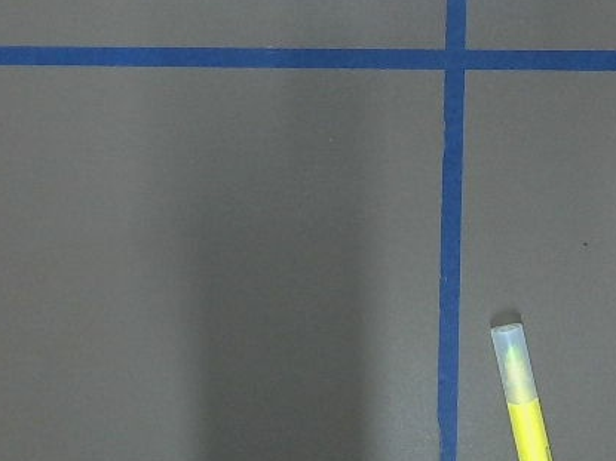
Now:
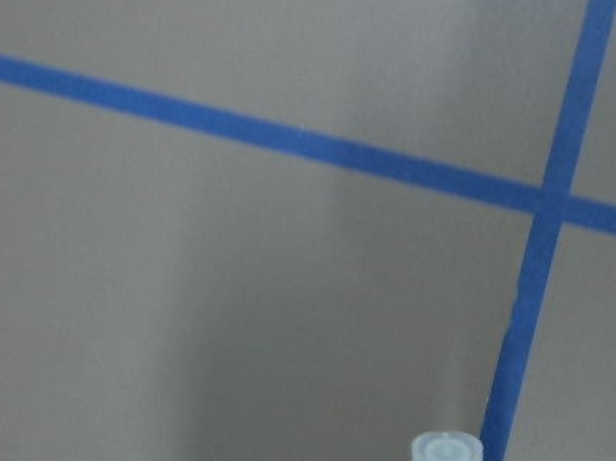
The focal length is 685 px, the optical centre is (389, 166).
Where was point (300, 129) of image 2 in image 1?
[271, 48]
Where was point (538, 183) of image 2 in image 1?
[442, 47]
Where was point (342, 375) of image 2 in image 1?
[338, 211]
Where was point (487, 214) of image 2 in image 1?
[413, 76]
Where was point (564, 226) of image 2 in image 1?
[467, 72]
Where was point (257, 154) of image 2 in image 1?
[245, 73]
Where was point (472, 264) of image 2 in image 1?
[410, 113]
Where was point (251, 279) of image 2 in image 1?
[260, 160]
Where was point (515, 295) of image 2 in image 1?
[444, 127]
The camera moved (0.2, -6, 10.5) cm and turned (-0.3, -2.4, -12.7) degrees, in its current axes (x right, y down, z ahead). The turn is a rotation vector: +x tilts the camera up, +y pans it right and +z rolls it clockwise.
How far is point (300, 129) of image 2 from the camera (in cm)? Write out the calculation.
Match in image 1: (271, 48)
Lens distortion: small
Corrected for the turn = (271, 48) rotated by (0.3, 2.4, 12.7) degrees = (329, 25)
Disparity in y = 25 - 129 = -104 px
Pixels from centre = 25 - 166 = -141 px
Depth = (focal length * move down - pixels from centre * move ahead) / disparity = (685 * (-6) - (-141) * 10.5) / (-104) = (-4110 - (-1480.5)) / (-104) = -2629.5 / (-104) = 25.3 cm
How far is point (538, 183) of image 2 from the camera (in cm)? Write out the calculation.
Match in image 1: (442, 47)
Lens distortion: small
Corrected for the turn = (442, 47) rotated by (0.3, 2.4, 12.7) degrees = (496, 61)
Disparity in y = 61 - 183 = -122 px
Pixels from centre = 61 - 166 = -105 px
Depth = (focal length * move down - pixels from centre * move ahead) / disparity = (685 * (-6) - (-105) * 10.5) / (-122) = (-4110 - (-1102.5)) / (-122) = -3007.5 / (-122) = 24.7 cm
